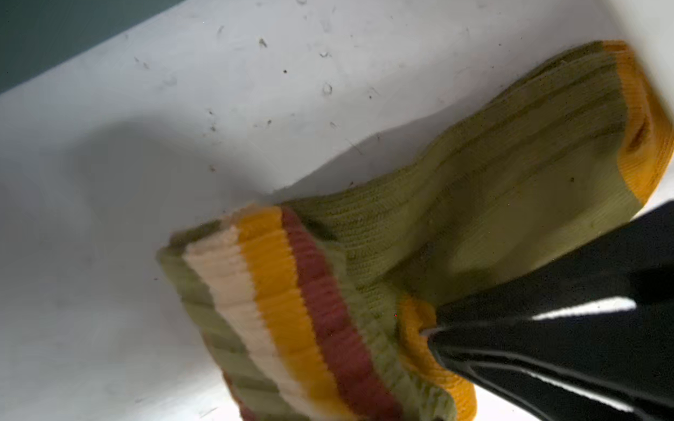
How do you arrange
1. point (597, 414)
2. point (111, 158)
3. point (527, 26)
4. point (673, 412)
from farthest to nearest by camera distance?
1. point (527, 26)
2. point (111, 158)
3. point (597, 414)
4. point (673, 412)

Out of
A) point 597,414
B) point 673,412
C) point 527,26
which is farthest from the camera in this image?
point 527,26

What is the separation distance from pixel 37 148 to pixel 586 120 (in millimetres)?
189

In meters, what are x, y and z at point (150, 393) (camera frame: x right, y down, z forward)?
(-0.060, 0.057, 0.129)

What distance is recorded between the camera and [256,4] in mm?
122

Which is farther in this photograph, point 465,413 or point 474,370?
point 465,413

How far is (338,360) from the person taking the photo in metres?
0.082

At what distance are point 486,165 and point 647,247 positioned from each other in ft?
0.218

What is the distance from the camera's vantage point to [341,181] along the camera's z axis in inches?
5.20

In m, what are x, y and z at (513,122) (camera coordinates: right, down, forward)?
(0.071, -0.033, 0.138)

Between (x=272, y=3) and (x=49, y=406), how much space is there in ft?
0.439

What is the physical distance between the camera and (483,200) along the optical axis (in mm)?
135

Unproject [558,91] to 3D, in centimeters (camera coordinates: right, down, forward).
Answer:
(9.2, -4.6, 14.0)

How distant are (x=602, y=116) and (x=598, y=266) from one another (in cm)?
9.1

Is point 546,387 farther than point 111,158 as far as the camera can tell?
No

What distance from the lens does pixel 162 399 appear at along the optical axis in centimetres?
13.0

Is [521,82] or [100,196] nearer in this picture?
[100,196]

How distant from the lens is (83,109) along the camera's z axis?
11.7cm

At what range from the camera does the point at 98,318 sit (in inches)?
4.87

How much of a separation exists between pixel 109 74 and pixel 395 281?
0.105 meters

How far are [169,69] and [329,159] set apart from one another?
2.06 inches

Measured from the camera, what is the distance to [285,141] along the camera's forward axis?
12.7cm

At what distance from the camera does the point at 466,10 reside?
13.5 cm
